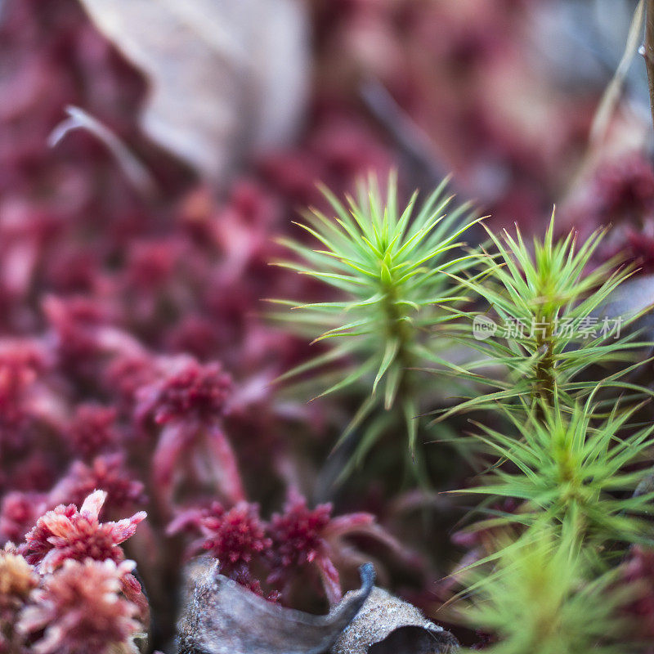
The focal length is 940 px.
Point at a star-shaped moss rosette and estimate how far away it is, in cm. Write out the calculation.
Position in the image: (378, 299)
Edge pixels: (358, 459), (395, 176)
Apparent span = √((395 - 358)² + (459 - 176)²) = 285 px
Physical span ≈ 3.0 cm
Distance from the camera = focal length × physical span / apparent span = 940 × 3.0 / 285 = 9.9 cm
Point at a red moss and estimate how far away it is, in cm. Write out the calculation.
Position in the image: (77, 535)
Edge pixels: (23, 548), (144, 517)
Apparent span = √((144 - 23)² + (548 - 517)²) = 125 px
Physical span ≈ 1.1 cm
Distance from the camera = focal length × physical span / apparent span = 940 × 1.1 / 125 = 8.3 cm
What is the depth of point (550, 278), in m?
0.087
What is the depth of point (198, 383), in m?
0.100
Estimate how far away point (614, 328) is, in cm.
9.3
